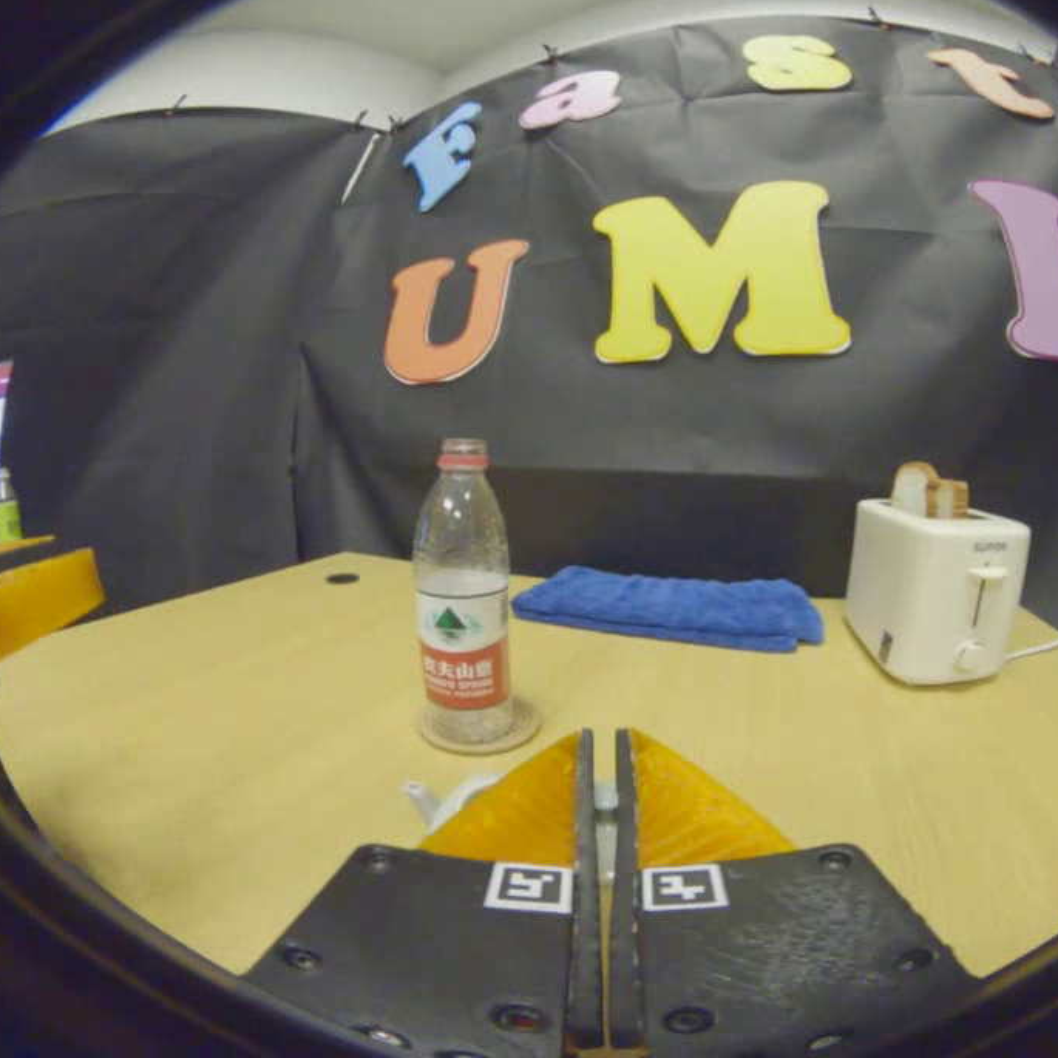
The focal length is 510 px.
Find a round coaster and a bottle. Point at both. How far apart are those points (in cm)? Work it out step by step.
Round coaster: pixel (521, 731), depth ≈ 34.7 cm
Bottle: pixel (459, 527), depth ≈ 29.8 cm
Offset in the image plane ≈ 16.8 cm
Depth offset = 34.7 - 29.8 = 4.9 cm
Total distance = sqrt(offset in the image plane^2 + depth offset^2) = sqrt(16.8^2 + 4.9^2) = 17.5 cm
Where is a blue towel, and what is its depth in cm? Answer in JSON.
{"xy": [754, 615], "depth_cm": 57.6}
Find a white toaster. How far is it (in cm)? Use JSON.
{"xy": [939, 566], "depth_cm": 36.5}
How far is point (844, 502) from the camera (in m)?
0.623
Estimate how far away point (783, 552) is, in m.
0.684
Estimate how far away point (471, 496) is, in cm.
30.5
